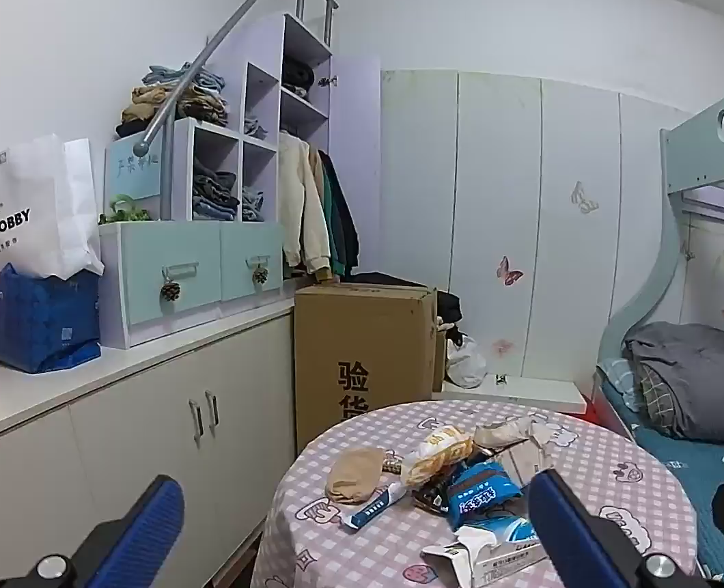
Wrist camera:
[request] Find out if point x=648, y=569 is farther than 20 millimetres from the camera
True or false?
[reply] True
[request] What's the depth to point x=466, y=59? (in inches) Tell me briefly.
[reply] The camera sees point x=466, y=59 at a depth of 72.0 inches.
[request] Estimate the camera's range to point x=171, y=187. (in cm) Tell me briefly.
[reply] Seen from the camera, point x=171, y=187 lies at a depth of 104.3 centimetres.
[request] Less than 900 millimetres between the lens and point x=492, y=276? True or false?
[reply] False
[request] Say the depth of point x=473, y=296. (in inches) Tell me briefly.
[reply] The distance between the lens and point x=473, y=296 is 76.2 inches.
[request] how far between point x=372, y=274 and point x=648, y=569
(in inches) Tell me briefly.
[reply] Going straight from point x=372, y=274 to point x=648, y=569 covers 74.1 inches.
